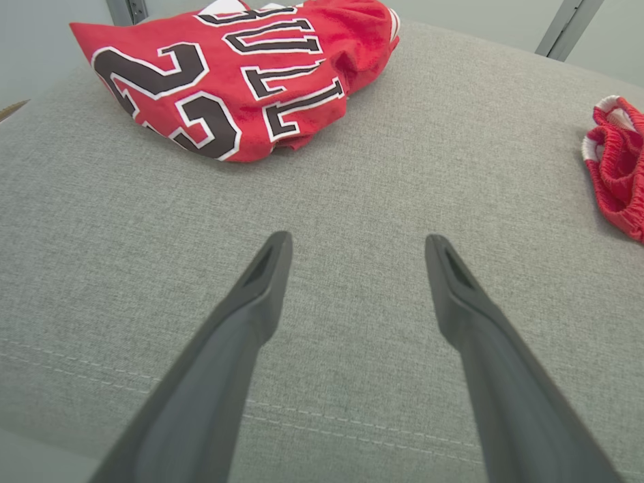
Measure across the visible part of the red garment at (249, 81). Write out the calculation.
Real span ~ 19.6 cm
Endpoints: (116, 98), (385, 65)
Apparent span = sqrt((385 - 116)**2 + (98 - 65)**2) = 271 px
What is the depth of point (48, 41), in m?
0.554
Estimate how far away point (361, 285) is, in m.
0.190
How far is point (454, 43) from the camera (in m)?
0.387
